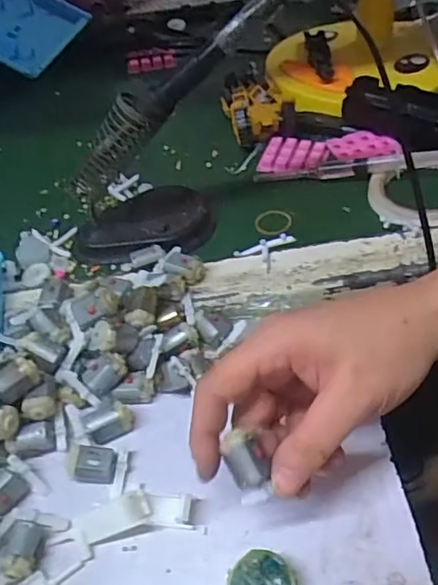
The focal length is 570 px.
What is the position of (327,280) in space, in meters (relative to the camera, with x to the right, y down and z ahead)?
(0.078, -0.008, 0.407)

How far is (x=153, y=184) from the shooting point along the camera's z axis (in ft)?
1.717

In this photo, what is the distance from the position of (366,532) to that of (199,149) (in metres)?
0.391

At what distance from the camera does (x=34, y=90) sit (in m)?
0.672

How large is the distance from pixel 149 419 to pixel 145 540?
0.078 meters

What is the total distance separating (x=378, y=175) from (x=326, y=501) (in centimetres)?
29.3

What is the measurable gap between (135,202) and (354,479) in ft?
0.999

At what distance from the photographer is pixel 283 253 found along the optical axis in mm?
431

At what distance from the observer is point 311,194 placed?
499 mm

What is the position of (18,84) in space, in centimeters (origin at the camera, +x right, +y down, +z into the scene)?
(-23.3, -24.1, 67.7)

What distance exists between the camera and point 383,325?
10.36 inches

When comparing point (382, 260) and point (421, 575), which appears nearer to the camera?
point (421, 575)

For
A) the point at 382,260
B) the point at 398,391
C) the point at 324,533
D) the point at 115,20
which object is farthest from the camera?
the point at 115,20

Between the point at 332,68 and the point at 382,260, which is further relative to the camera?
the point at 332,68

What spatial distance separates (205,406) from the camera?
0.265m

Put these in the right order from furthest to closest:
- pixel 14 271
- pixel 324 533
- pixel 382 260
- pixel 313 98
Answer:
pixel 313 98 → pixel 14 271 → pixel 382 260 → pixel 324 533

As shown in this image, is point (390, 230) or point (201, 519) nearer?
point (201, 519)

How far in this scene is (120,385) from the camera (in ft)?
1.200

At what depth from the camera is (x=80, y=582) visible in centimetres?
29.7

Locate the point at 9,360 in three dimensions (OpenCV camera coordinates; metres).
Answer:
(-0.128, 0.042, 0.347)

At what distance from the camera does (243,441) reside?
0.265 meters

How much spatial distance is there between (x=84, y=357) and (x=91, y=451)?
2.97 inches

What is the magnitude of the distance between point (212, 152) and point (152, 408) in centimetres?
28.1
